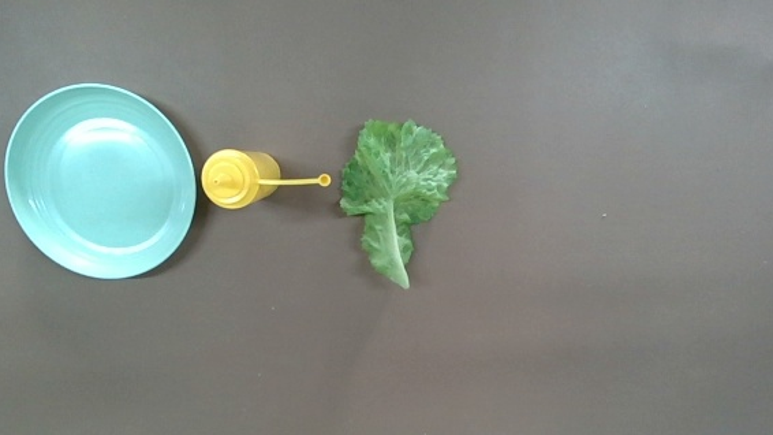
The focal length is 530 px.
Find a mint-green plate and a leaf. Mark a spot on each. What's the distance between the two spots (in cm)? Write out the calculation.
Mint-green plate: pixel (100, 175), depth ~ 56.2 cm
Leaf: pixel (400, 171), depth ~ 54.9 cm
Gap in the image plane ~ 31.9 cm
Depth gap = 56.2 - 54.9 = 1.3 cm
Straight-line distance = sqrt(gap in the image plane**2 + depth gap**2) = sqrt(31.9**2 + 1.3**2) = 31.9 cm
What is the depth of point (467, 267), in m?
0.590
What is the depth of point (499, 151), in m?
0.560
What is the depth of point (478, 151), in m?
0.560
